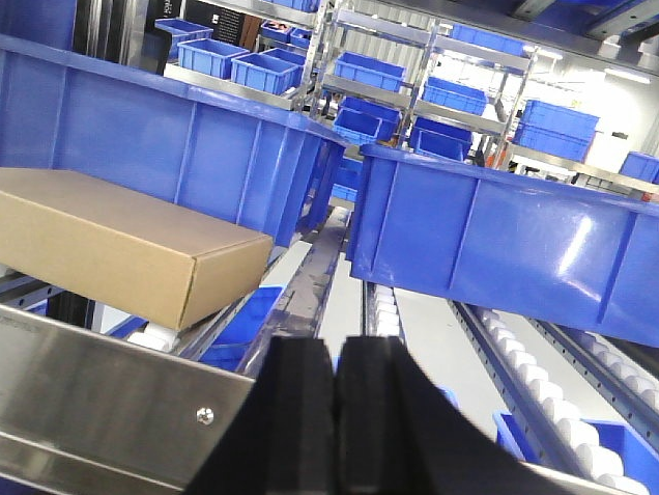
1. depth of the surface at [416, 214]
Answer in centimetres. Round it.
It's 64 centimetres away.
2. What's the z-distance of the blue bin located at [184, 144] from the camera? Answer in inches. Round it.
Approximately 20 inches.
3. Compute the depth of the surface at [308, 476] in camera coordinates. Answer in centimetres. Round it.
That's 7 centimetres.
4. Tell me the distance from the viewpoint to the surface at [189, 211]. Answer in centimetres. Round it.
Close to 49 centimetres.
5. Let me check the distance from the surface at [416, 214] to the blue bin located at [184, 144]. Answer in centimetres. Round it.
Approximately 29 centimetres.
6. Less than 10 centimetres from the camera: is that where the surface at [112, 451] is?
No
